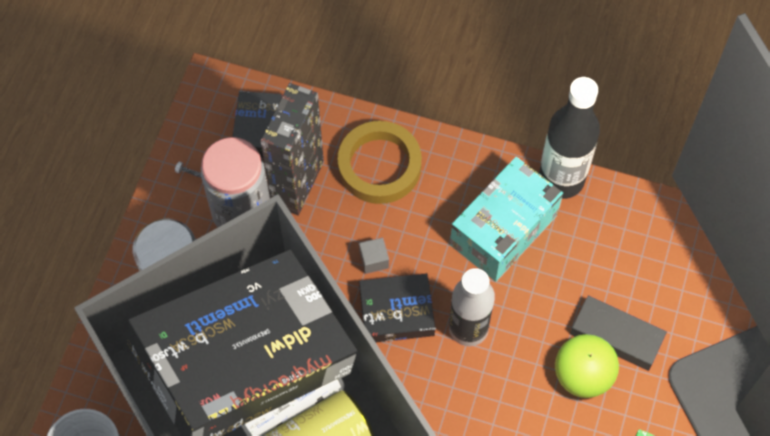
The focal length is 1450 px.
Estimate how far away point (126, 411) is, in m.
1.728
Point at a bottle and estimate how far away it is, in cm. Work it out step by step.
Position in the image: (471, 308)
Edge pixels: (452, 305), (491, 309)
Span in the image = sqrt((491 - 452)**2 + (309 - 305)**2) = 39 px
Real span ~ 4.6 cm
Depth = focal length * real span / span in the image = 1450 * 4.6 / 39 = 171.0 cm
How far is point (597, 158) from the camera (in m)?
2.801
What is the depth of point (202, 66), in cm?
191.9
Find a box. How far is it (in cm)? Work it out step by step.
Position in the image: (397, 307)
Edge pixels: (393, 277), (400, 338)
Span in the image = sqrt((400 - 393)**2 + (338 - 277)**2) = 61 px
Real span ~ 7.7 cm
Depth = focal length * real span / span in the image = 1450 * 7.7 / 61 = 183.0 cm
